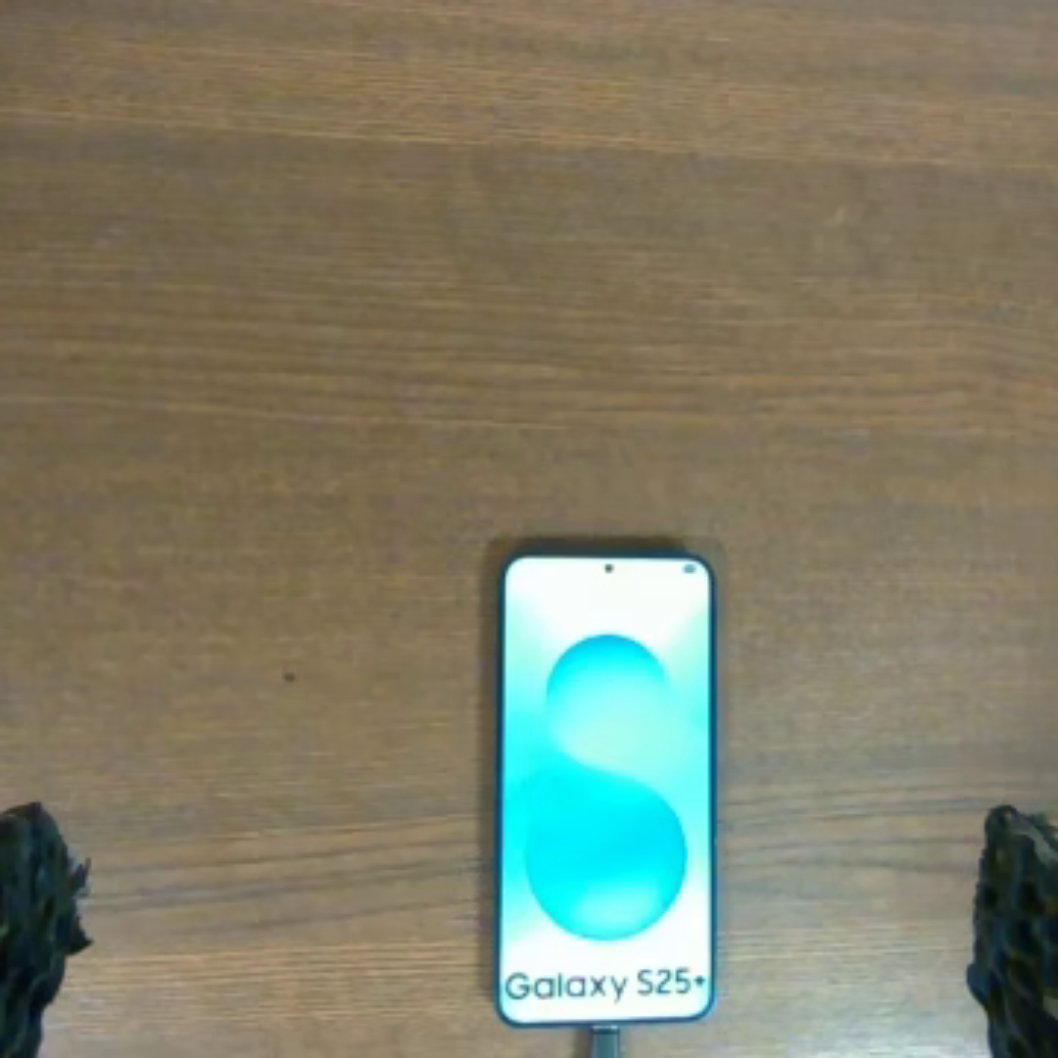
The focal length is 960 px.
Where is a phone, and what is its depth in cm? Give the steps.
Position in the image: (609, 615)
Opposite edges: (501, 789), (715, 789)
Apparent size = 715 - 501 = 214 px
Actual size ≈ 7.4 cm
Depth = focal length * actual size / apparent size = 960 * 7.4 / 214 = 33.2 cm
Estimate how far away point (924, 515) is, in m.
0.359
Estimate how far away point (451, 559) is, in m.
0.335
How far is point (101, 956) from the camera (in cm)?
31.0
